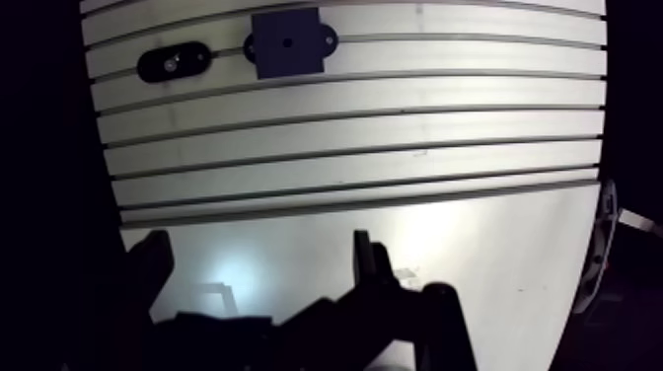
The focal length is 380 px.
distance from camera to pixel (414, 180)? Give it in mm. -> Estimated at 530mm.
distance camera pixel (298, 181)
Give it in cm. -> I'd estimate 51.9cm.
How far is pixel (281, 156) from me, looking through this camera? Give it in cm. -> The depth is 51.0cm.
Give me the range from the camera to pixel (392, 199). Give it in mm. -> I'd estimate 534mm.
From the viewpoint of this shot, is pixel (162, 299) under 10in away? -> No.
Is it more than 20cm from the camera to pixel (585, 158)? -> Yes.
